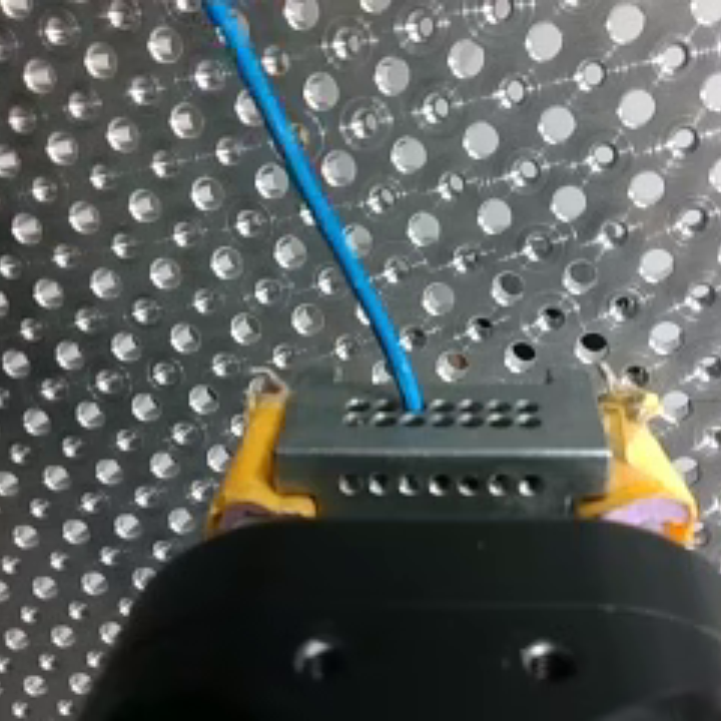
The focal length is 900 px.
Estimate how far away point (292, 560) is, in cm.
8.3
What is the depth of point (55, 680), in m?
0.330
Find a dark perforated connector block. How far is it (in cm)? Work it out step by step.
Pixel: (500, 455)
Endpoints: (277, 456), (604, 444)
Apparent span = sqrt((604 - 277)^2 + (456 - 444)^2) = 327 px
Physical span: about 4.1 cm
Depth = focal length * physical span / apparent span = 900 * 4.1 / 327 = 11.3 cm
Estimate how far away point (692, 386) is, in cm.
24.6
